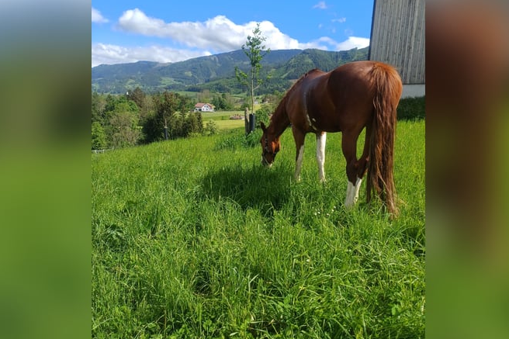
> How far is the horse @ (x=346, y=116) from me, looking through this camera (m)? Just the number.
3.68
